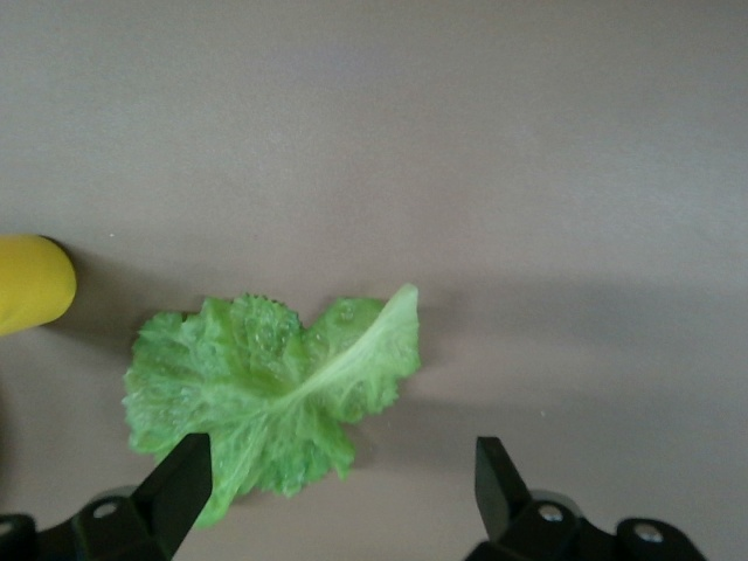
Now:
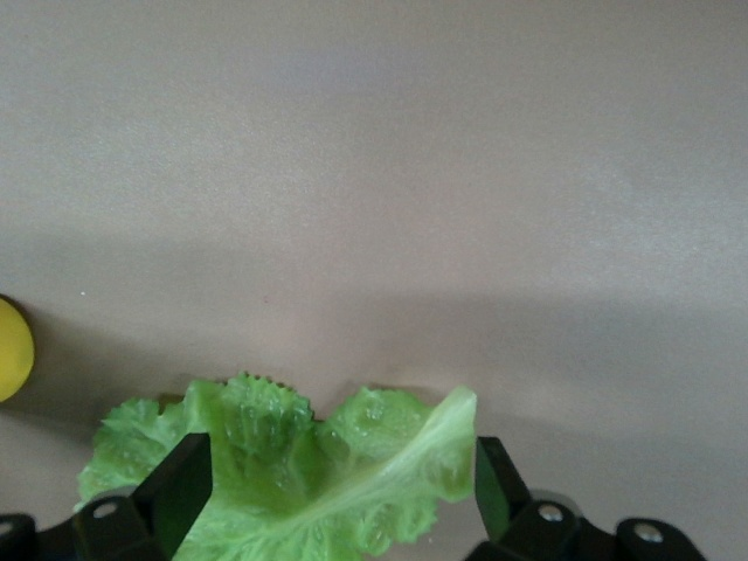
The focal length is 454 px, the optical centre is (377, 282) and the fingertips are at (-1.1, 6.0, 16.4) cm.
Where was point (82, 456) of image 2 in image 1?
[124, 361]
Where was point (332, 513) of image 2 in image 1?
[318, 390]
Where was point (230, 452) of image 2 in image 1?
[238, 353]
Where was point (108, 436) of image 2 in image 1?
[143, 345]
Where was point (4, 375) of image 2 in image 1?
[53, 301]
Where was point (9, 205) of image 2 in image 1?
[49, 165]
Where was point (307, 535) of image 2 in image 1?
[300, 409]
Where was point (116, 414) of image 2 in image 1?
[149, 325]
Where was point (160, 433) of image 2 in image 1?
[184, 336]
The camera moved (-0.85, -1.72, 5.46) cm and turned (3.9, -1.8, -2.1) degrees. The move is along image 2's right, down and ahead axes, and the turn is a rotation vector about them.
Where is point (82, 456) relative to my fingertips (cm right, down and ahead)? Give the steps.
In image 1: (124, 361)
Lens distortion: small
With the camera's turn undone = (124, 361) rotated by (-3.9, 1.8, 2.1) degrees = (136, 383)
Parallax in y = 383 - 456 = -73 px
Pixels from centre = 383 - 282 = 101 px
Depth = (focal length · move down - pixels from centre · move ahead) / parallax = (454 · (-1.72) - 101 · 5.46) / (-73) = (-780.88 - 551.46) / (-73) = -1332.34 / (-73) = 18.3 cm
Right of the camera ≈ -12.1 cm
Down from the camera ≈ 7.1 cm
From the fingertips = (right, down, depth) - fingertips = (-12.1, 7.1, 18.3) - (-1.1, 6.0, 16.4) = (-11.0, 1.1, 1.9) cm
Between the fingers? no
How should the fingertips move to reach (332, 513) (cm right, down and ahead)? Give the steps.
In image 1: (318, 390)
Lens distortion: small
With the camera's turn undone = (318, 390) rotated by (-3.9, 1.8, 2.1) degrees = (327, 421)
Parallax in y = 421 - 513 = -92 px
Pixels from centre = 421 - 282 = 139 px
Depth = (focal length · move down - pixels from centre · move ahead) / parallax = (454 · (-1.72) - 139 · 5.46) / (-92) = (-780.88 - 758.94) / (-92) = -1539.82 / (-92) = 16.7 cm
Right of the camera = (x - centre x) · depth / focal length = (332 - 377) · 16.7 / 454 = -1.7 cm
Down from the camera = (y - centre y) · depth / focal length = (513 - 282) · 16.7 / 454 = 8.5 cm
From the fingertips = (right, down, depth) - fingertips = (-1.7, 8.5, 16.7) - (-1.1, 6.0, 16.4) = (-0.6, 2.5, 0.3) cm
Between the fingers? no
